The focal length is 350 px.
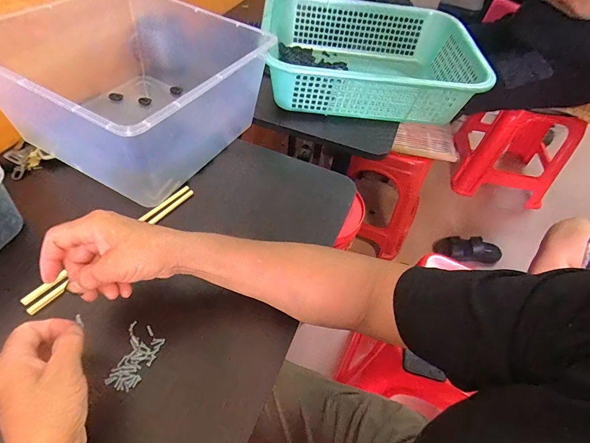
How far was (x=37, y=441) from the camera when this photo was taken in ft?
0.755

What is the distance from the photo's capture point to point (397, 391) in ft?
2.330

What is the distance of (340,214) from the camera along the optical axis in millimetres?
506

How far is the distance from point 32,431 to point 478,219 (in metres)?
1.911

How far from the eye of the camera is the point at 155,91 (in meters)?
0.638

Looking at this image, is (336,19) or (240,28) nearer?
(240,28)

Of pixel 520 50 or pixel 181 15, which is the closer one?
pixel 181 15

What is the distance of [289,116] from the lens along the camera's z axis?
61.8 cm

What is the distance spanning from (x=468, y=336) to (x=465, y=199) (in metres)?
1.569

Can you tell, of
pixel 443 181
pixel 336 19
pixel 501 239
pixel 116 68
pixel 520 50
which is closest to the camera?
pixel 116 68

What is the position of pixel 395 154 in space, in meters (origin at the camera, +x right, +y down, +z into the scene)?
(0.304, -0.204, 1.062)

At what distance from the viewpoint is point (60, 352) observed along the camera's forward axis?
26.7 cm

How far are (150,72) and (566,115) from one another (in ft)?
4.750

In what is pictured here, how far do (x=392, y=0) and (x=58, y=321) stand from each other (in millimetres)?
780

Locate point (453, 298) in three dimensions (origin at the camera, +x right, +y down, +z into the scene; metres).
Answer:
(0.140, 0.068, 0.312)

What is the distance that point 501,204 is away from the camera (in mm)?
1713

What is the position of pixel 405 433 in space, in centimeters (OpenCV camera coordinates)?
(15.0, 28.8, 47.9)

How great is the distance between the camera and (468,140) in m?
1.921

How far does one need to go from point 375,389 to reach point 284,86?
63.1 centimetres

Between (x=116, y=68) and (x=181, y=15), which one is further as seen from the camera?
(x=116, y=68)

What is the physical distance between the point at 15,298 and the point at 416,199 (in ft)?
3.681

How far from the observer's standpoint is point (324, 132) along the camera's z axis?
58.5cm

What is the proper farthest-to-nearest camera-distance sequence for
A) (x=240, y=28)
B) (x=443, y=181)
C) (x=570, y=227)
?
(x=443, y=181) → (x=570, y=227) → (x=240, y=28)
